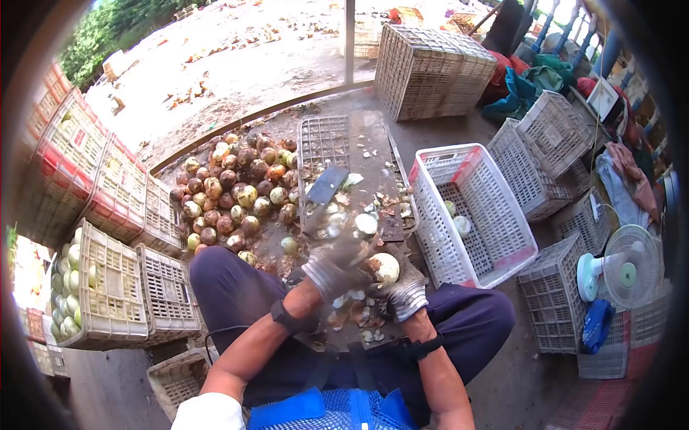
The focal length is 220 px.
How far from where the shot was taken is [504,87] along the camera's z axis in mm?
1007

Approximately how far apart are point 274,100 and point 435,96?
3.175ft

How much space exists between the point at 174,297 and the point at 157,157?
102.5 centimetres

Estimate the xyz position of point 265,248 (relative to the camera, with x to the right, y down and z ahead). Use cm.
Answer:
(-32.2, 8.8, 87.3)

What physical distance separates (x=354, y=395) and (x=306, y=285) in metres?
0.19

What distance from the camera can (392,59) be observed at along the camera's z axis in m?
0.84

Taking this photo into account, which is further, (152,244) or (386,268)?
(152,244)

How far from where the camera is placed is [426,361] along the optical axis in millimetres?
321

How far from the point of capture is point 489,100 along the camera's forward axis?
3.364 ft

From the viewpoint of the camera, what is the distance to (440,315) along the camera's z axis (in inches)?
16.63

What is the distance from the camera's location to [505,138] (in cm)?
88.8

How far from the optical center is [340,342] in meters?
0.71

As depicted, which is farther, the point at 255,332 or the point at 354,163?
the point at 354,163

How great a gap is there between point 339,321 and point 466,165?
2.747 ft

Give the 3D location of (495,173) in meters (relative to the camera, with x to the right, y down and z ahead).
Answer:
(0.608, -0.211, 0.709)

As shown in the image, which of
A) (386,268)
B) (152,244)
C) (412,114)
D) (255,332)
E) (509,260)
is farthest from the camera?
(412,114)

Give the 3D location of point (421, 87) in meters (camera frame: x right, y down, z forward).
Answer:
(0.379, -0.674, 0.861)

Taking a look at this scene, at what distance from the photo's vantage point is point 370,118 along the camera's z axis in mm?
761

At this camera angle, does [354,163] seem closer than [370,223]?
No

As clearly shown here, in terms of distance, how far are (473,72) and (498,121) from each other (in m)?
0.49

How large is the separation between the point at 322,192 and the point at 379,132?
1.037ft

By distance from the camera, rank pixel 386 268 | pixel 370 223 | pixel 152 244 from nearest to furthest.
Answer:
1. pixel 386 268
2. pixel 370 223
3. pixel 152 244

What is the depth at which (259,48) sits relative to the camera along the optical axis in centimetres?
159.1
